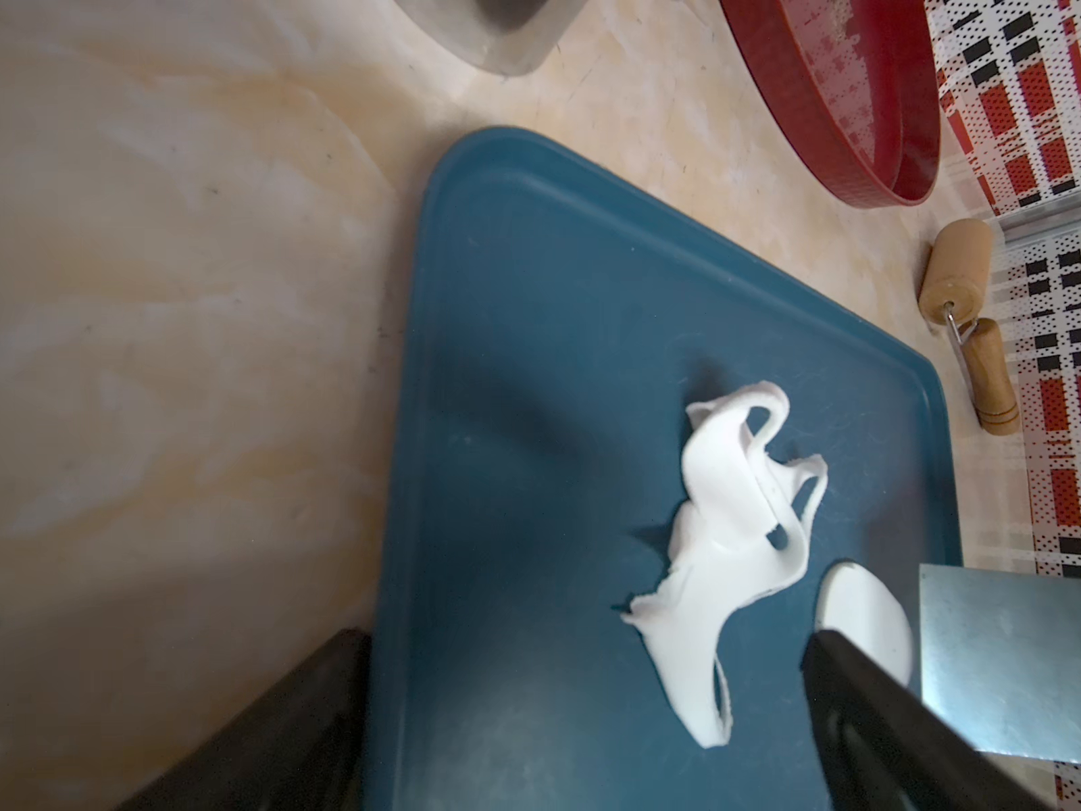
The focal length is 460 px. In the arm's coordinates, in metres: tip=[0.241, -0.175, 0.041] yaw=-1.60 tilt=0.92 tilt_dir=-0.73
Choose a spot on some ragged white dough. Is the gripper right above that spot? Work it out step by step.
Ragged white dough: pixel (727, 567)
Where the gripper would land: (520, 630)
Error right in the picture: about 0.079 m
Error up in the picture: about 0.007 m
Picture right, in the arm's axes = (cos(yaw), sin(yaw)) = (cos(-1.60), sin(-1.60)) = (-0.029, -1.000)
Picture up, in the arm's axes = (-sin(yaw), cos(yaw)) = (1.000, -0.029)
Move = error right * picture right + error up * picture up = 0.079 * (-0.029, -1.000) + 0.007 * (1.000, -0.029) = (0.005, -0.079) m
New position = tip + move = (0.241, -0.175) + (0.005, -0.079) = (0.246, -0.254) m
Length of the move = sqrt(0.005^2 + (-0.079)^2) = 0.079 m
Lined up (within 0.02 m)? 0.079 >= 0.02, so no
